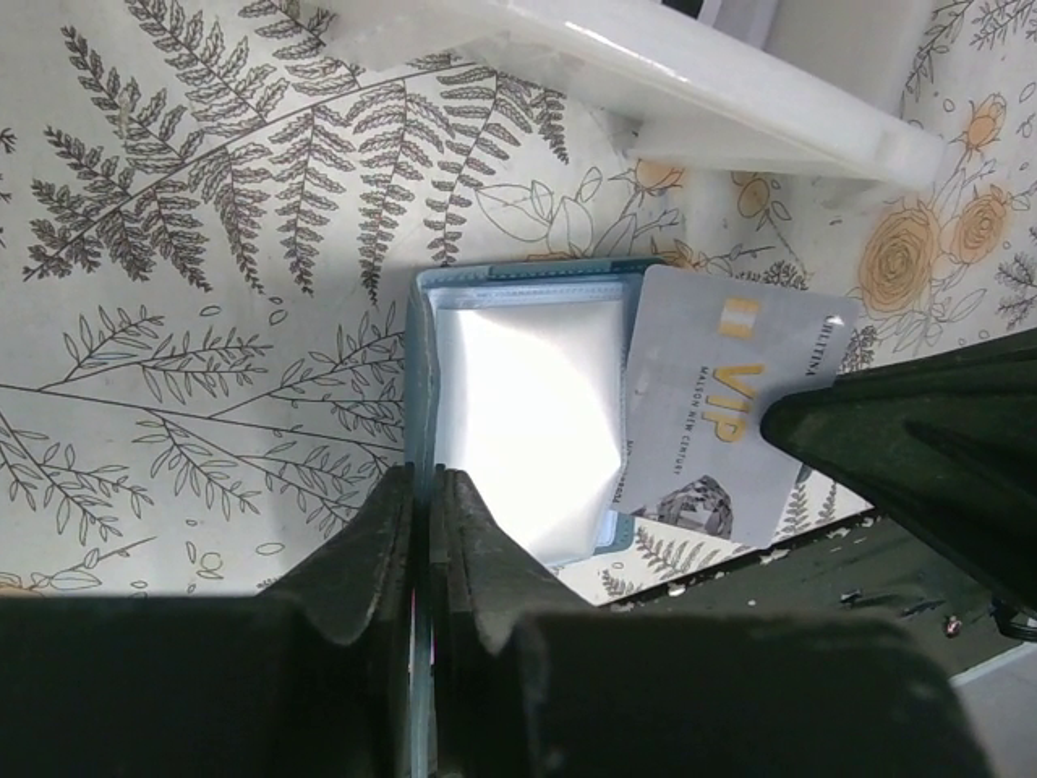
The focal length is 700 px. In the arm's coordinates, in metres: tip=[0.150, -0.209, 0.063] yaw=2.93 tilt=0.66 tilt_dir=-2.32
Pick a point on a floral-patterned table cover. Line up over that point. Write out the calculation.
Floral-patterned table cover: at (102, 206)
Going straight down, the gripper lands at: (359, 405)
Offset right in the image: about -0.059 m
Offset up in the image: about 0.056 m
Image right, in the arm's axes = (cos(yaw), sin(yaw)) = (cos(2.93), sin(2.93)) = (-0.978, 0.210)
Image up, in the arm's axes = (-sin(yaw), cos(yaw)) = (-0.210, -0.978)
Move = offset right * image right + offset up * image up = -0.059 * (-0.978, 0.210) + 0.056 * (-0.210, -0.978) = (0.046, -0.067) m
Target = tip + move = (0.150, -0.209) + (0.046, -0.067) = (0.196, -0.276) m
Distance to move = sqrt(0.046^2 + (-0.067)^2) = 0.081 m
Lined up to begin with (within 0.02 m)? 0.081 >= 0.02, so no
